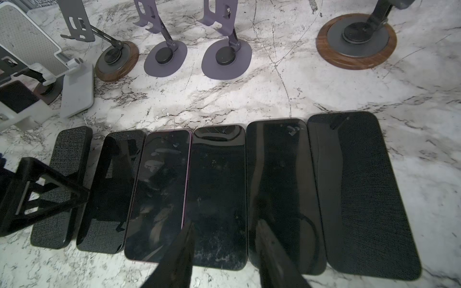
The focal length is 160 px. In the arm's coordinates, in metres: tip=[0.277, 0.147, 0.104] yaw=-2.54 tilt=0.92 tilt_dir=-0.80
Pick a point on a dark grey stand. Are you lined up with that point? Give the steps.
Dark grey stand: at (165, 58)
Going straight down, the gripper lands at: (238, 224)
Offset right in the image ≈ -0.118 m
Offset up in the image ≈ 0.247 m
Image right, in the arm's axes = (cos(yaw), sin(yaw)) = (cos(-2.54), sin(-2.54)) = (-0.824, -0.566)
Image up, in the arm's axes = (-sin(yaw), cos(yaw)) = (0.566, -0.824)
Move = offset right * image right + offset up * image up = -0.118 * (-0.824, -0.566) + 0.247 * (0.566, -0.824) = (0.237, -0.137) m
Target = tip + move = (0.277, 0.147) + (0.237, -0.137) = (0.514, 0.010) m
Length of the move = sqrt(0.237^2 + (-0.137)^2) = 0.274 m
Lined up (within 0.02 m)? 0.274 >= 0.02, so no
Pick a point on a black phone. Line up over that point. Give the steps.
Black phone: at (103, 226)
Going straight down, the gripper lands at: (238, 224)
Offset right in the image ≈ -0.169 m
Offset up in the image ≈ -0.003 m
Image right, in the arm's axes = (cos(yaw), sin(yaw)) = (cos(-2.54), sin(-2.54)) = (-0.824, -0.566)
Image up, in the arm's axes = (-sin(yaw), cos(yaw)) = (0.566, -0.824)
Move = offset right * image right + offset up * image up = -0.169 * (-0.824, -0.566) + (-0.003) * (0.566, -0.824) = (0.138, 0.098) m
Target = tip + move = (0.277, 0.147) + (0.138, 0.098) = (0.415, 0.245) m
Length of the move = sqrt(0.138^2 + 0.098^2) = 0.169 m
Lined up to begin with (within 0.02 m)? 0.169 >= 0.02, so no
